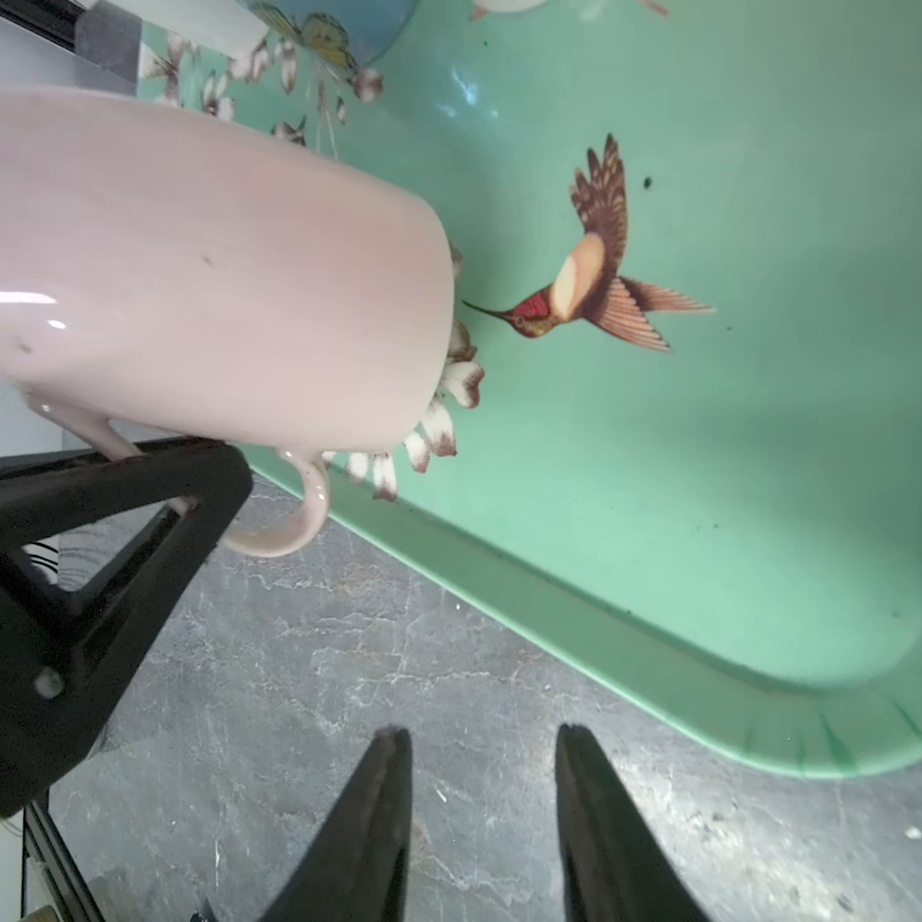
alignment move for the green flowered tray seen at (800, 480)? Give it in millimetres. Reply in plain English.
To line the gripper up with the green flowered tray, it should move 77 mm to the right and 27 mm up.
Lining up with the pale pink mug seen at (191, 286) — what's the left/right and up/down move for the gripper? Give it in millimetres. Reply in plain English.
The planar move that aligns the end effector with the pale pink mug is 64 mm to the left and 69 mm up.
Along the gripper's pointing direction, how far is the fingertip plane from the pale pink mug? Give it in millimetres. Reply in plain English.
Along where the gripper points, the separation between its tips and the pale pink mug is 52 mm.
How far away along the pointing direction is the green flowered tray from the gripper fingertips? Give it in millimetres. Reply in plain English.
The approach-axis offset between the TCP and the green flowered tray is 49 mm.
